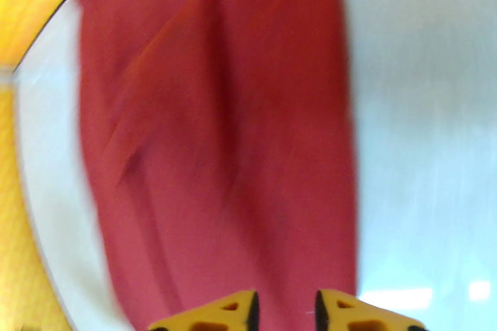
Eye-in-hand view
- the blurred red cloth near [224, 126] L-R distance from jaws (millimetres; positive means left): +37
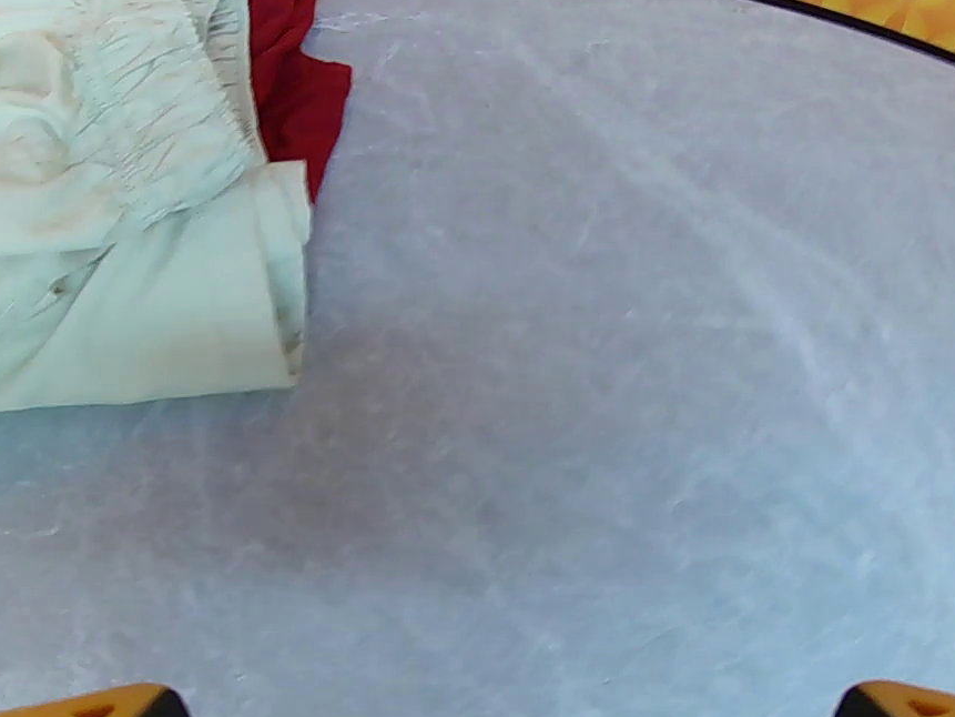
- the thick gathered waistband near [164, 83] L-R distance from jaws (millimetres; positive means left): +107
